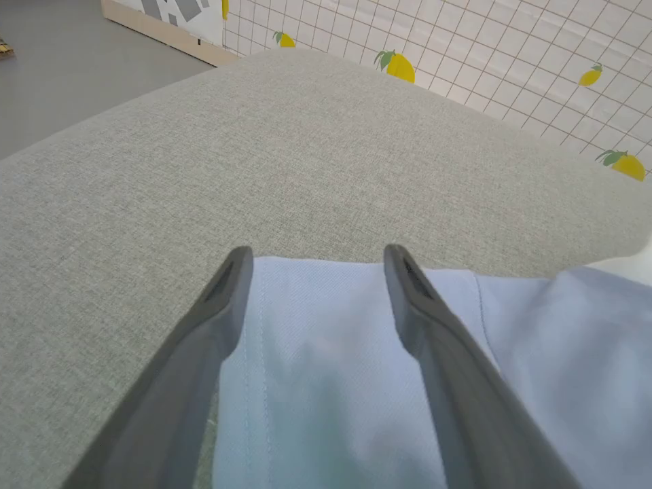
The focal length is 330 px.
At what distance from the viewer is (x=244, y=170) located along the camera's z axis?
0.219 meters

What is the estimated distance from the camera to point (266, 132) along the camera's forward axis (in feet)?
0.838

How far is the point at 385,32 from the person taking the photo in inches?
31.64

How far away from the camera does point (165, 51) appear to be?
107.0 centimetres

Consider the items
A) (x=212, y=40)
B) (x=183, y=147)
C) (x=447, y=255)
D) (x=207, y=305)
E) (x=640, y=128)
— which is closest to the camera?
(x=207, y=305)

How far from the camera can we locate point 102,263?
15.6 centimetres

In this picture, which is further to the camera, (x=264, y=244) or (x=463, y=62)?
(x=463, y=62)

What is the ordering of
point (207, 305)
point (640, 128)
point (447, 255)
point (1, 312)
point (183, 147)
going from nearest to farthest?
point (207, 305)
point (1, 312)
point (447, 255)
point (183, 147)
point (640, 128)

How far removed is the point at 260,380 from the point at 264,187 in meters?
0.120

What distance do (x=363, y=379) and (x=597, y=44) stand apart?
34.83 inches

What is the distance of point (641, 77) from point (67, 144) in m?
0.982

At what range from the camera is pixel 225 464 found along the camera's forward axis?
11.8cm

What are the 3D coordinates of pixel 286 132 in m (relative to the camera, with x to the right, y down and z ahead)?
(-0.031, -0.091, 0.260)

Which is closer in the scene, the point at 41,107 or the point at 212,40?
the point at 41,107

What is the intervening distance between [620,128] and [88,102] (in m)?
1.297

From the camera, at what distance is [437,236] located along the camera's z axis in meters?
0.213

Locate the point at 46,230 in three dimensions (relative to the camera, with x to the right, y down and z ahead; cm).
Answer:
(-14.8, -0.7, 16.2)

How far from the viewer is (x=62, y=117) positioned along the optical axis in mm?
756

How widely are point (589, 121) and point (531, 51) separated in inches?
8.19

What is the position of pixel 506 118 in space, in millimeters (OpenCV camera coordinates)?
(443, -311, 818)

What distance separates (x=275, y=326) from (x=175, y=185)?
113 millimetres

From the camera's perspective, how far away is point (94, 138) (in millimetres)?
219

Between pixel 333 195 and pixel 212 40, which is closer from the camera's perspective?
pixel 333 195
